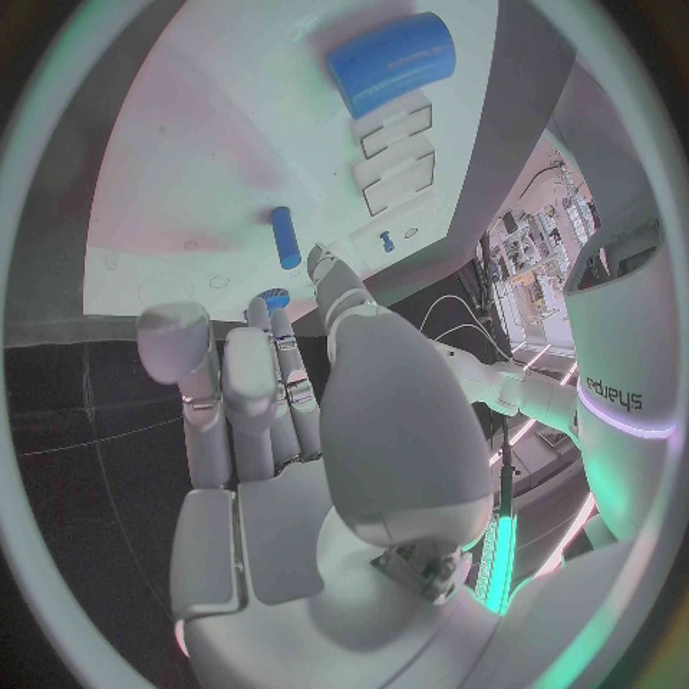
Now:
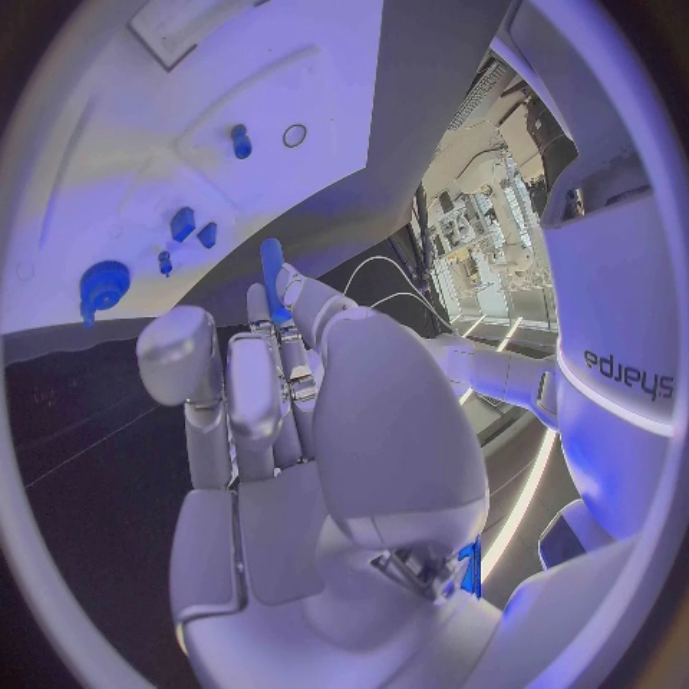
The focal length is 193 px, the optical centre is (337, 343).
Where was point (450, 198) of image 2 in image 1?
[513, 218]
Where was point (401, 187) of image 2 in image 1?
[468, 239]
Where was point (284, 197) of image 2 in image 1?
[392, 257]
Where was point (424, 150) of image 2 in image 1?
[486, 216]
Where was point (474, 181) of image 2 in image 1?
[536, 201]
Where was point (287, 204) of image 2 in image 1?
[392, 260]
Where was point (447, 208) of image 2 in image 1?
[510, 229]
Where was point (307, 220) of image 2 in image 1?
[401, 267]
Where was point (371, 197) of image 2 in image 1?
[446, 249]
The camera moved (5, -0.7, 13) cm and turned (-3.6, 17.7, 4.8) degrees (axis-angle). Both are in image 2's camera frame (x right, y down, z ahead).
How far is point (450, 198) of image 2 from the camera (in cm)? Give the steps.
Same point in image 1: (513, 218)
Lens distortion: too large to triangulate
Depth ≈ 225.7 cm
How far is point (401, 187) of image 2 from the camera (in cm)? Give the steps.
Same point in image 1: (468, 239)
Lens distortion: too large to triangulate
Depth ≈ 32.7 cm
